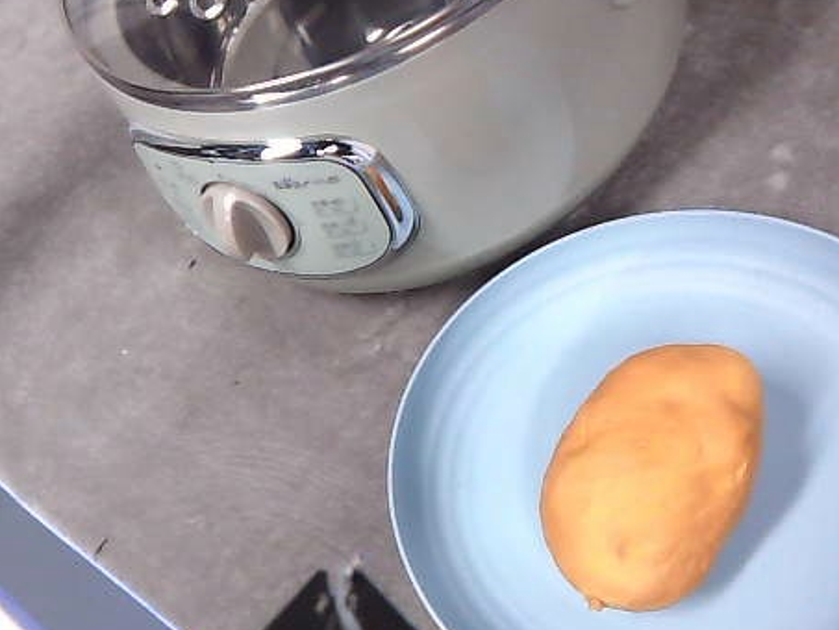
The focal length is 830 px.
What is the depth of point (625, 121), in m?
0.329
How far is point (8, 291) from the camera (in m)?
0.497
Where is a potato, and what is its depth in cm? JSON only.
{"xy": [654, 473], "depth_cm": 25.6}
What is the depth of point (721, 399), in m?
0.261
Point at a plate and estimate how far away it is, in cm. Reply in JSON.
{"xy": [512, 378], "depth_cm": 34.9}
